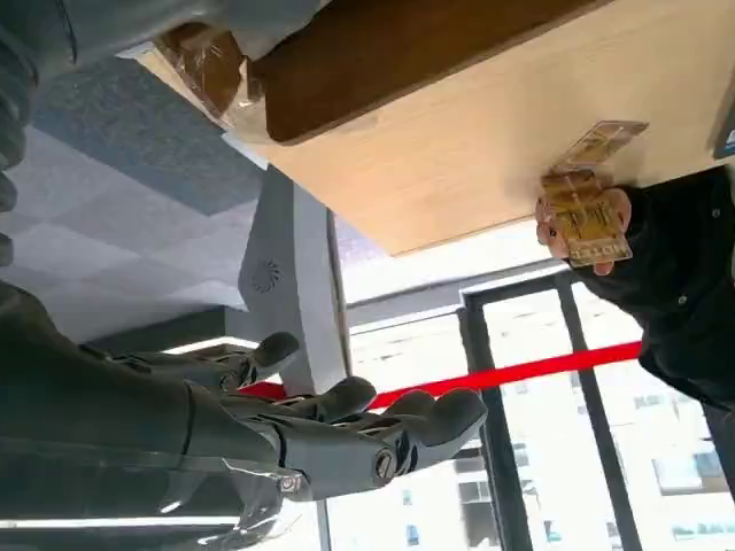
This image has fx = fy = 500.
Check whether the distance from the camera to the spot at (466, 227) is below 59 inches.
Yes.
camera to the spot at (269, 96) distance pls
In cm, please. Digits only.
16.8
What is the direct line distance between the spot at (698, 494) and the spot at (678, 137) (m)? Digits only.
2.931
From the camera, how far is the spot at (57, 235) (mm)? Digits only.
1995
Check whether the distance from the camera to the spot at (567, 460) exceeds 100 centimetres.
Yes.
